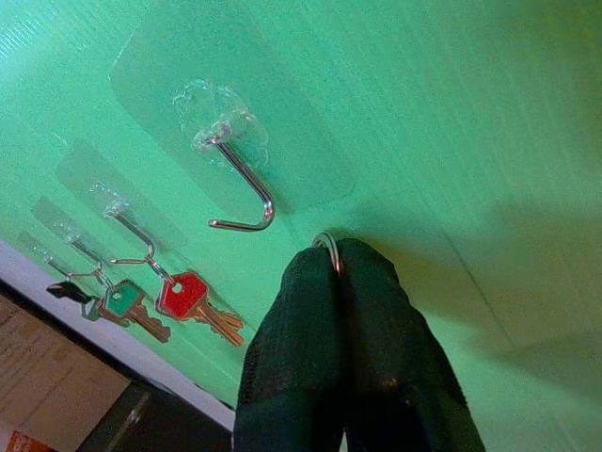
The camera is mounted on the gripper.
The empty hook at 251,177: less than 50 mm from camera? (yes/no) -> no
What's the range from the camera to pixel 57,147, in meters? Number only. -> 0.136
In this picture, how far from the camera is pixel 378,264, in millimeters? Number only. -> 88
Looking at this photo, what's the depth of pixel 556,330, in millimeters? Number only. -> 90
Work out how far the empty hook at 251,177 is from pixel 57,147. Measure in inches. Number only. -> 3.5
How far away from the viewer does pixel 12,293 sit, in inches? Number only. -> 27.2
